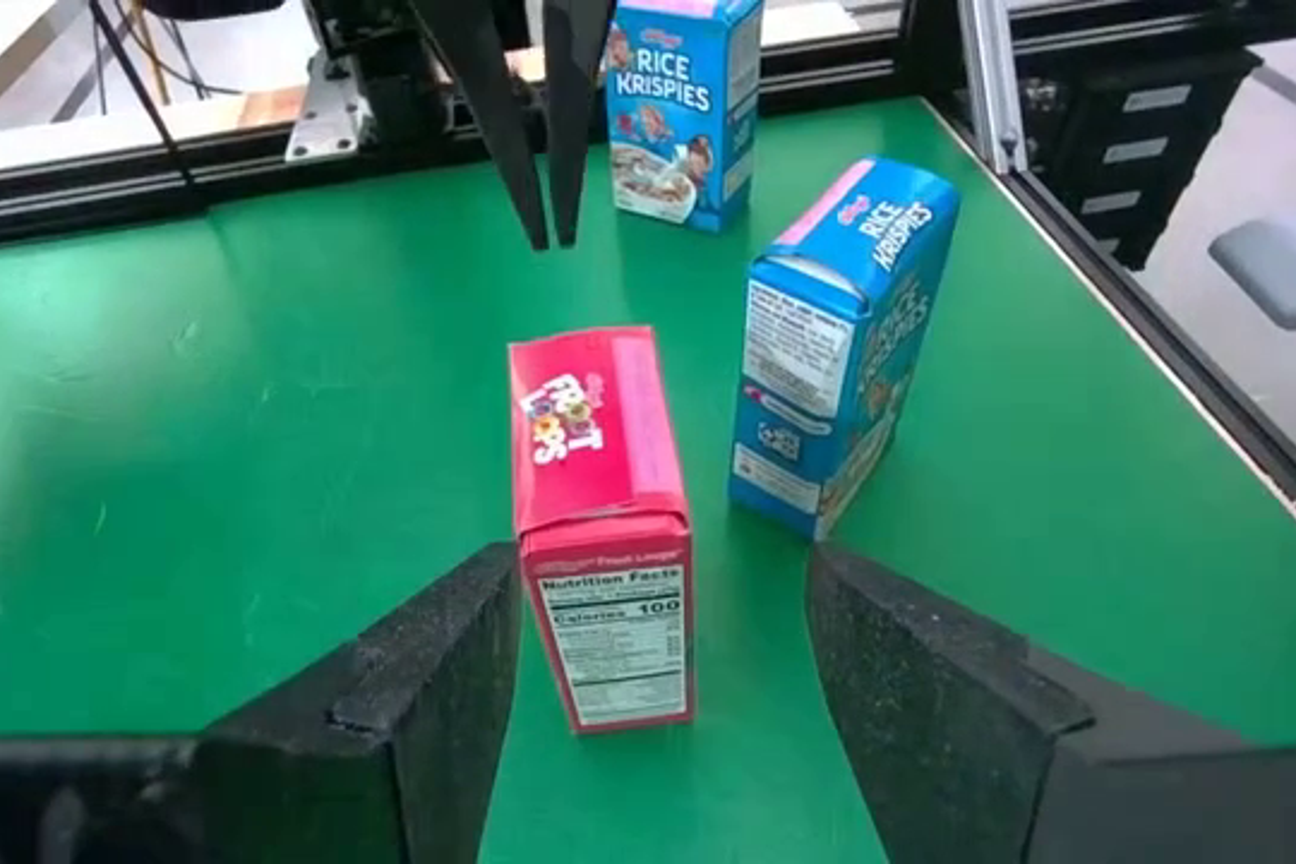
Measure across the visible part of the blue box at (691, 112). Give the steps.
True size: about 8.1 cm
Endpoints: (607, 108), (755, 116)
Size in the image = sqrt((755 - 607)^2 + (116 - 108)^2) = 148 px
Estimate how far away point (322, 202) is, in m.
0.520
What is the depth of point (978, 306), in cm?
39.4
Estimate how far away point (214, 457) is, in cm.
37.6
